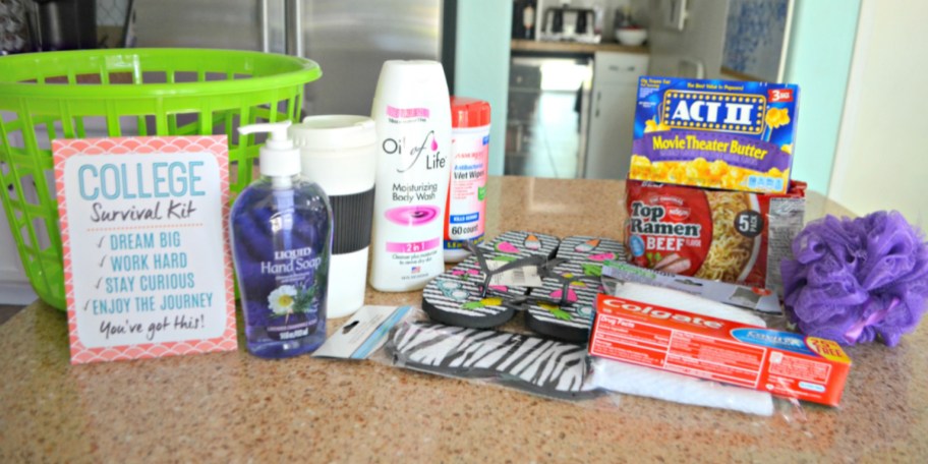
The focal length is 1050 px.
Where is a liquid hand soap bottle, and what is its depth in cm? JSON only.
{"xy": [282, 251], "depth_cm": 85.2}
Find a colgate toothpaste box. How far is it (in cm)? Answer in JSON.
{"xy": [719, 349], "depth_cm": 85.9}
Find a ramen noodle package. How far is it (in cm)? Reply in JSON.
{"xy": [713, 231], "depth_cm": 106.3}
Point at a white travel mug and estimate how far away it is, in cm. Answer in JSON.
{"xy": [347, 196], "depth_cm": 93.5}
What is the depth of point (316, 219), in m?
0.864
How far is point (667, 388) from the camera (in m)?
0.864
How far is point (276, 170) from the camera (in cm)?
84.4
